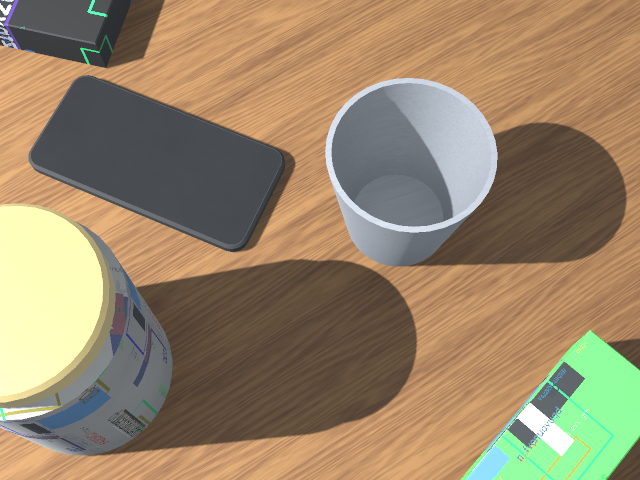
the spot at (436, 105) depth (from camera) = 45 cm
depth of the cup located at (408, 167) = 50 cm
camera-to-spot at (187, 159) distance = 51 cm
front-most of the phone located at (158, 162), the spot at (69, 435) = The spot at (69, 435)
